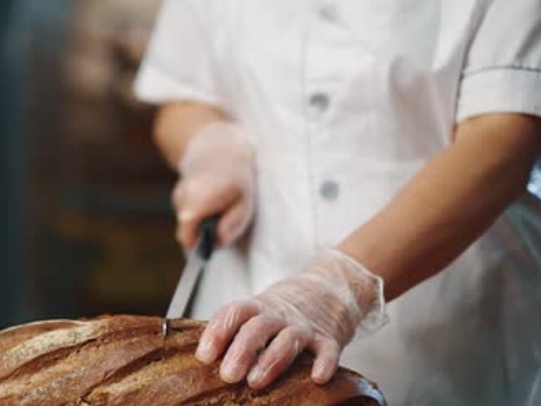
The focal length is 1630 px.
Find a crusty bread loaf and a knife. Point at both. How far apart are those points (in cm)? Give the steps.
Crusty bread loaf: pixel (143, 392), depth ≈ 127.7 cm
Knife: pixel (191, 272), depth ≈ 147.9 cm
Gap across the image ≈ 10.1 cm
Depth gap = 147.9 - 127.7 = 20.2 cm
Straight-line distance = √(gap across the image² + depth gap²) = √(10.1² + 20.2²) = 22.6 cm
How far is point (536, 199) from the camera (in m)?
1.583
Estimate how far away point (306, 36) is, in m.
1.615
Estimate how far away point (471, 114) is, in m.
1.464
